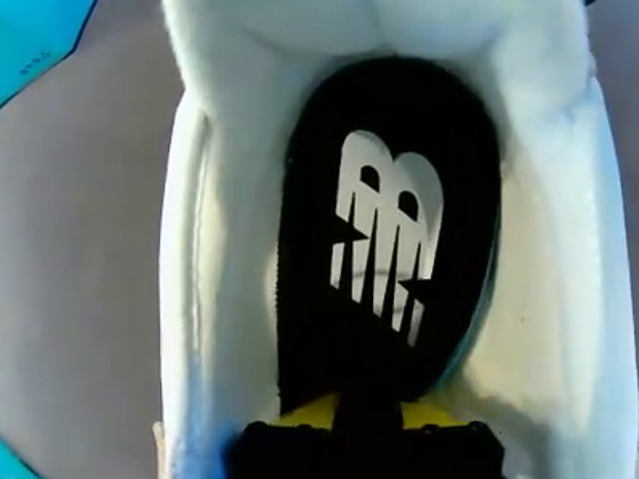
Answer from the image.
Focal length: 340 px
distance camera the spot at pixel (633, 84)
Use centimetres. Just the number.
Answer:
10.3
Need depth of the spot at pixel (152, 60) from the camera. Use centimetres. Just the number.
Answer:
16.6
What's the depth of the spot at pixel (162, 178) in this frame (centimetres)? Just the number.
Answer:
15.7
